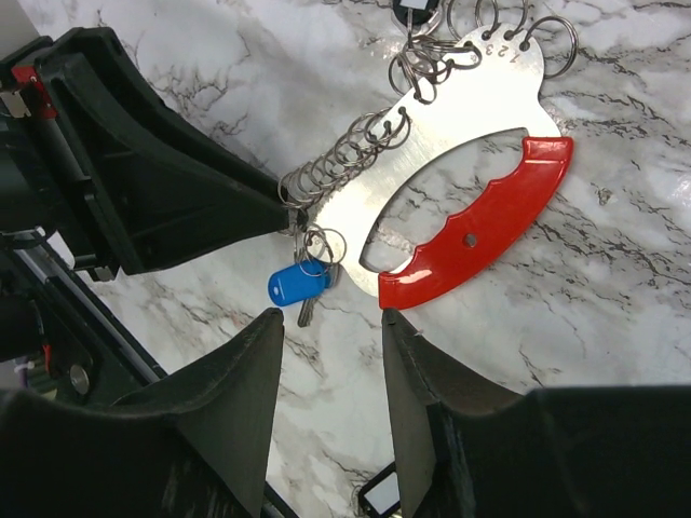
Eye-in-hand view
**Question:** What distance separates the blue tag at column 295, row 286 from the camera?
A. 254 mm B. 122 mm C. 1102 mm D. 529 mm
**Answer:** A. 254 mm

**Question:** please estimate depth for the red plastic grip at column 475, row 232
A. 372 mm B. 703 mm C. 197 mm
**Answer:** C. 197 mm

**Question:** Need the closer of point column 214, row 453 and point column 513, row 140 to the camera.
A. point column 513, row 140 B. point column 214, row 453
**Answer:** B. point column 214, row 453

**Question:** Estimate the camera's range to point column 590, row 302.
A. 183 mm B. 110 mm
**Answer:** A. 183 mm

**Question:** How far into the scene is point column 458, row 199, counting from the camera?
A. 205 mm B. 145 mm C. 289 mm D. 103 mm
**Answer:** A. 205 mm

